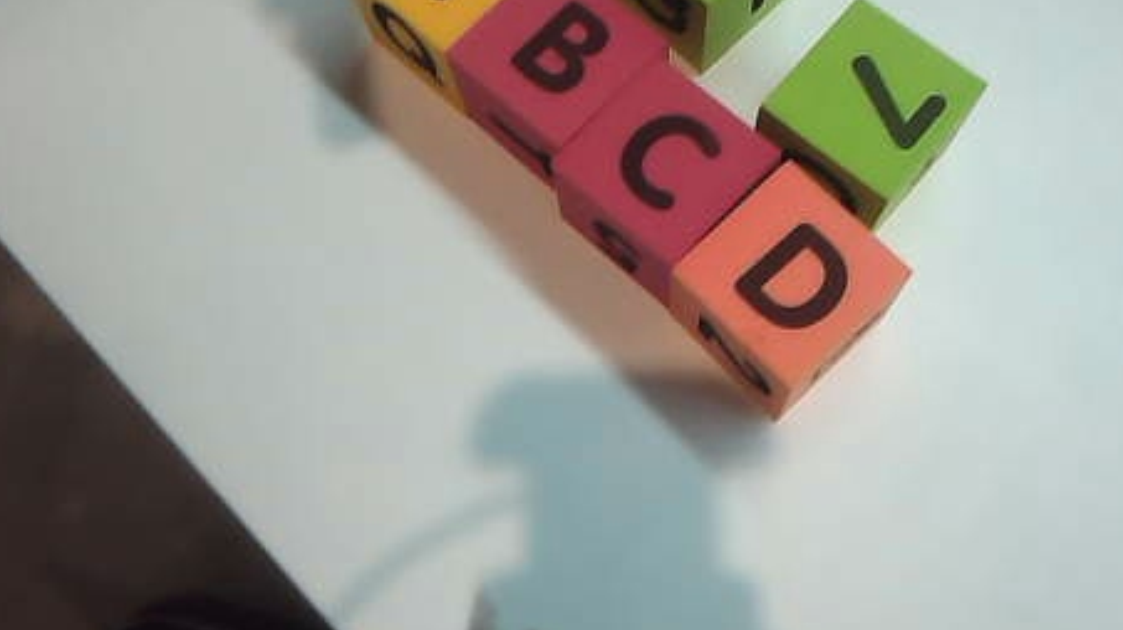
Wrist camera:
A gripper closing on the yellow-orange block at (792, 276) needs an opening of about 2.3 in.
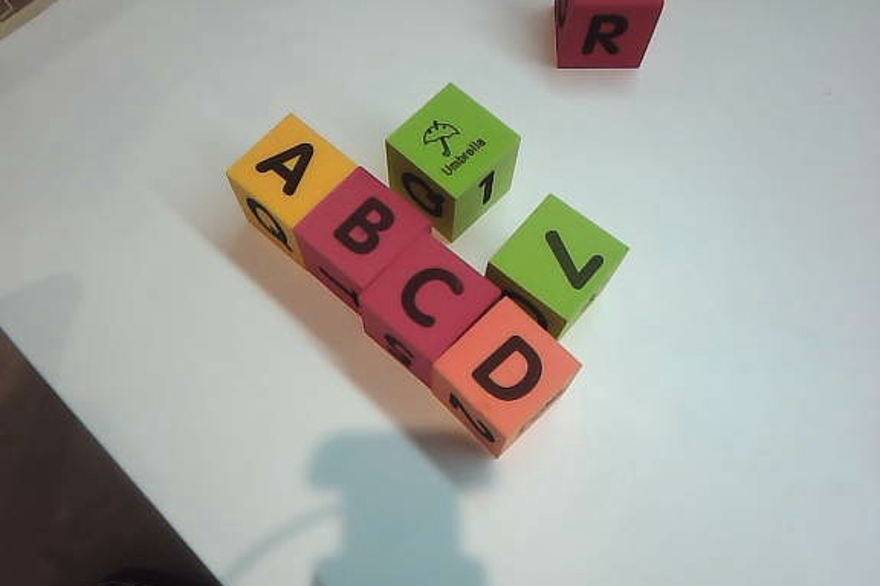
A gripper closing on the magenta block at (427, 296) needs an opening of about 2.0 in.
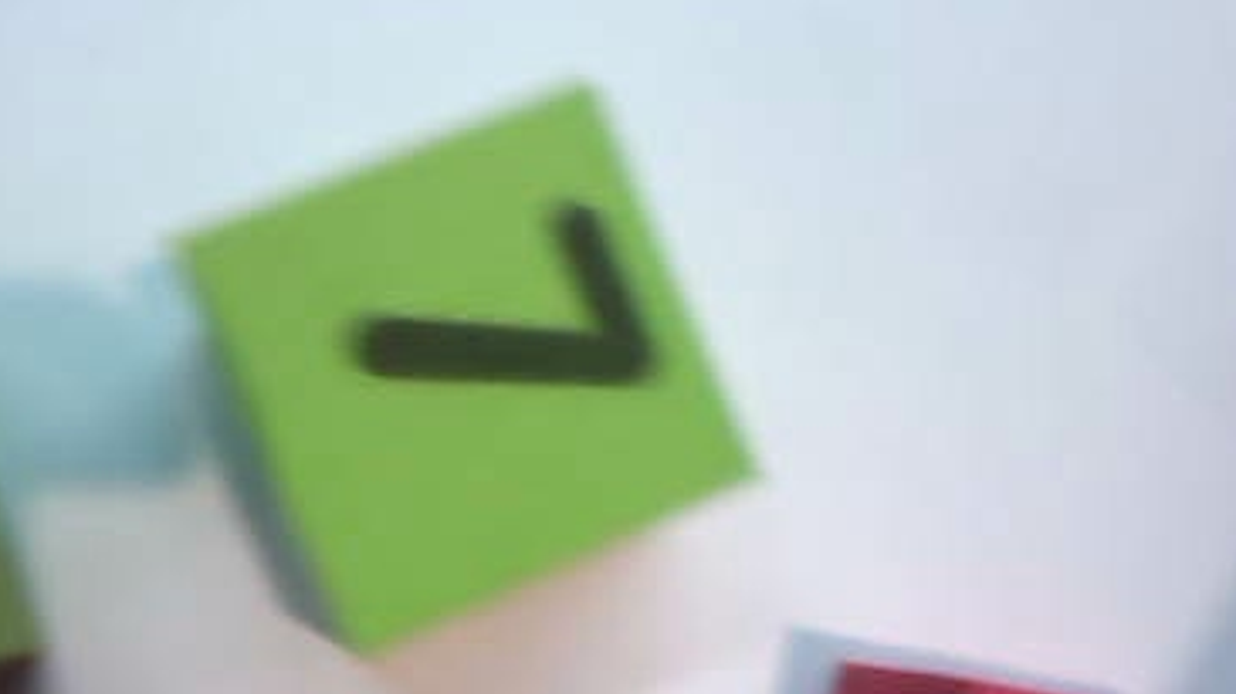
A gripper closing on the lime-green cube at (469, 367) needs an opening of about 1.9 in.
